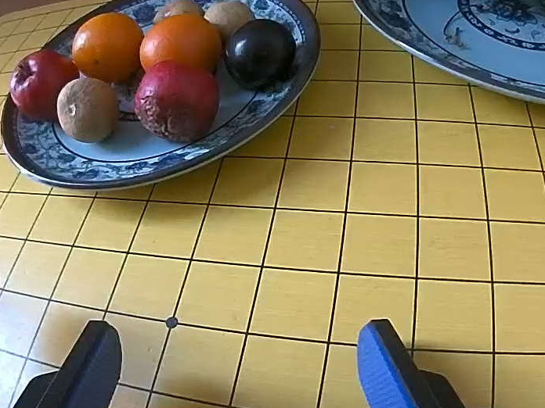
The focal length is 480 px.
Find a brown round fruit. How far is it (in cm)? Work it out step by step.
Pixel: (87, 109)
Opposite edges: (77, 140), (97, 79)
Size in the image = √((97 − 77)² + (140 − 79)²) = 64 px
Actual size ≈ 2.5 cm
Distance = focal length × actual size ÷ size in the image = 480 × 2.5 ÷ 64 = 18.8 cm
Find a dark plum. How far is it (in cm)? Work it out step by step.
Pixel: (259, 52)
Opposite edges: (224, 55), (295, 55)
Size in the image = 295 − 224 = 71 px
Actual size ≈ 2.7 cm
Distance = focal length × actual size ÷ size in the image = 480 × 2.7 ÷ 71 = 18.3 cm
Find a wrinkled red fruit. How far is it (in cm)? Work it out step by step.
Pixel: (177, 101)
Opposite edges: (135, 91), (217, 112)
Size in the image = √((217 − 135)² + (112 − 91)²) = 85 px
Actual size ≈ 3.0 cm
Distance = focal length × actual size ÷ size in the image = 480 × 3.0 ÷ 85 = 16.9 cm
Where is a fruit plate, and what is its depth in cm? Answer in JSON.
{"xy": [115, 164], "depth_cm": 18.1}
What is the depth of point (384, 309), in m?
0.131
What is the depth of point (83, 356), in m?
0.096
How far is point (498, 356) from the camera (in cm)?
11.4
